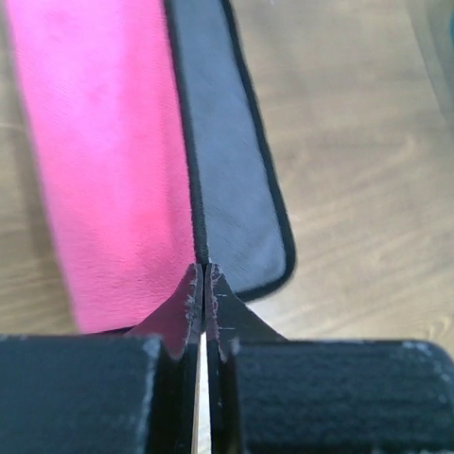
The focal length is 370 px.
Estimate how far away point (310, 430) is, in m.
0.028
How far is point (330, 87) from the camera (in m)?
0.330
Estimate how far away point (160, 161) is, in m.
0.238
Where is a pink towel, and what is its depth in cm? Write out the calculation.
Pixel: (95, 70)
Endpoints: (39, 168), (183, 145)
Apparent size = sqrt((183 - 39)^2 + (168 - 145)^2) = 146 px
Actual size: about 9.1 cm
Distance = focal length * actual size / apparent size = 370 * 9.1 / 146 = 23.1 cm
